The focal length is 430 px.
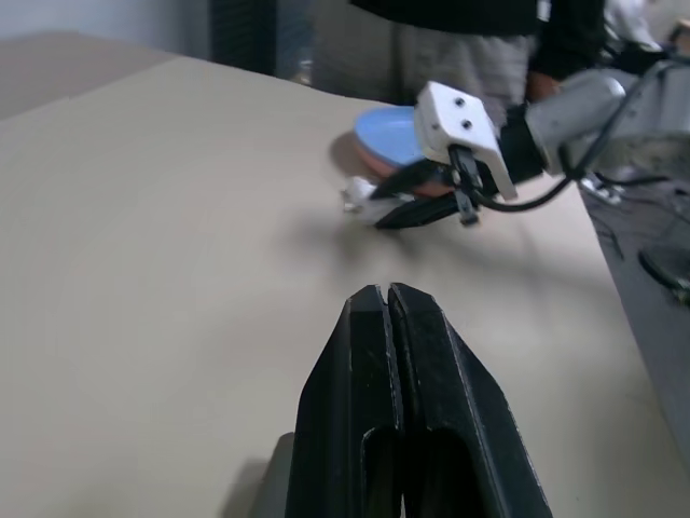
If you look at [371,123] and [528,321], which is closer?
[528,321]

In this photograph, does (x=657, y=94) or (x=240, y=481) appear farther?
(x=657, y=94)

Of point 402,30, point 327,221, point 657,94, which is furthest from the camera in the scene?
point 402,30

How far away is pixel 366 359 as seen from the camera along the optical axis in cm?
6.6

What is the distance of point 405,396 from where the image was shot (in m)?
0.064

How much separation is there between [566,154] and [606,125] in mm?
29

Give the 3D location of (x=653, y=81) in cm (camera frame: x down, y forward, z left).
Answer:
(-11.4, 26.9, -19.6)

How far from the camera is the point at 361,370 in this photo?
0.064 meters

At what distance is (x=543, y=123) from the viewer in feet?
0.970

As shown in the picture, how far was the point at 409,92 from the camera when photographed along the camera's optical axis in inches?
28.07

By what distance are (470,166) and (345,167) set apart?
184 mm

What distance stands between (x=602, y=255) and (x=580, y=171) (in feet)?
0.476

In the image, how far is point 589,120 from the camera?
282mm

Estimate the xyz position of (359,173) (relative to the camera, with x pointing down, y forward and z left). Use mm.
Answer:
(-88, 430, -14)

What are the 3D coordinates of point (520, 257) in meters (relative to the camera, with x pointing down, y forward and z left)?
(-0.003, 0.361, -0.148)

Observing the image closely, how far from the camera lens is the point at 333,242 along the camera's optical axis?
0.337 meters

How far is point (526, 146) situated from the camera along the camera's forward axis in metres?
0.302

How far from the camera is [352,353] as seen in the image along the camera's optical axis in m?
0.067

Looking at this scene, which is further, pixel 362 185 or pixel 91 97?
pixel 91 97

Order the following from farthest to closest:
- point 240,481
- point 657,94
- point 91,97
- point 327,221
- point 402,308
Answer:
point 91,97 > point 327,221 > point 657,94 > point 240,481 > point 402,308

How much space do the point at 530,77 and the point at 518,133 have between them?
53.2 cm

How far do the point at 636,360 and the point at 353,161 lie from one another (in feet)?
1.001

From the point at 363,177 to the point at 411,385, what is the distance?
14.75 inches
